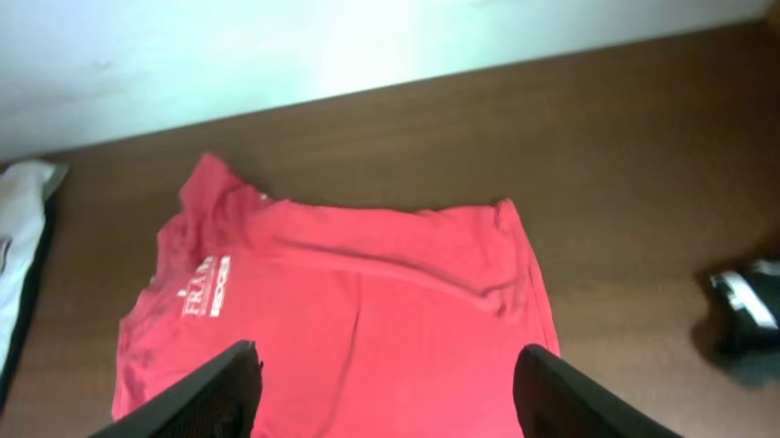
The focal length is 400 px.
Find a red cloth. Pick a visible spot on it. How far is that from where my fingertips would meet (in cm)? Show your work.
Where the fingertips would meet: at (385, 362), depth ≈ 9.5 cm
Red cloth: at (385, 299), depth ≈ 57.7 cm
Forward = object depth − fingertip depth = 57.7 − 9.5 = 48.2 cm
Right of the fingertips ≈ -0.1 cm
Down from the fingertips ≈ 8.5 cm
Distance = √(forward² + right² + down²) = √(48.2² + (-0.1)² + 8.5²) = 48.9 cm
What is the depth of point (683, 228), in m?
0.535
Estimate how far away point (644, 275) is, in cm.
52.0
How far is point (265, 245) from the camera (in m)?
0.633
